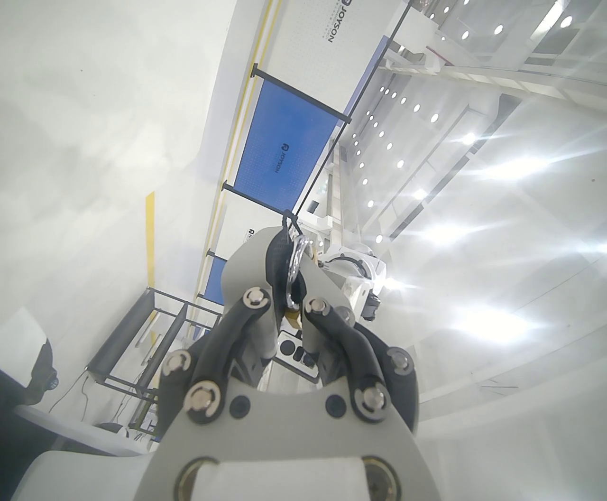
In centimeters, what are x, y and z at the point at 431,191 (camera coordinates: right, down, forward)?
(343.8, -147.2, 560.2)

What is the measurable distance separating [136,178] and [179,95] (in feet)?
0.387

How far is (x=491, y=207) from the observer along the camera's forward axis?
377.0cm

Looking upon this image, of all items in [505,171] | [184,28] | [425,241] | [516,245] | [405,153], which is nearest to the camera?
[184,28]

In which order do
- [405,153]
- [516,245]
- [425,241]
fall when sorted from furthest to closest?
1. [405,153]
2. [425,241]
3. [516,245]

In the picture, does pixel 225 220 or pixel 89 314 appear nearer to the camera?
pixel 89 314

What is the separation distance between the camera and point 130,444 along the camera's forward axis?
385 mm

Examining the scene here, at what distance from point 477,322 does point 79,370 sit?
4.602 meters

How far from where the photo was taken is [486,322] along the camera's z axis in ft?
10.263

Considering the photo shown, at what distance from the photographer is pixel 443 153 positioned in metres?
5.390

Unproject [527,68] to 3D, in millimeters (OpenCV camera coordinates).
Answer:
(4201, -3282, 3555)

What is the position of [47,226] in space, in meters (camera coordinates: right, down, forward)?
(-0.205, -0.019, 0.174)

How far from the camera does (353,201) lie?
26.479 feet

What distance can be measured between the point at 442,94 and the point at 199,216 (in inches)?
275.55

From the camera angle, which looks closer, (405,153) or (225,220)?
(225,220)

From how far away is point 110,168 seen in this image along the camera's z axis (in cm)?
21.9

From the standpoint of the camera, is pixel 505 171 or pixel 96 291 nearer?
pixel 96 291

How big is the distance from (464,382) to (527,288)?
153.9 cm

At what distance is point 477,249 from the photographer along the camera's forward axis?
12.279 feet

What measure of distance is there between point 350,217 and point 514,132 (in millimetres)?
4789

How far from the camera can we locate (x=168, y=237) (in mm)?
2147

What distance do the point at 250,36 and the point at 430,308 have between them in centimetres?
476.1

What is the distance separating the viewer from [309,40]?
2.134m
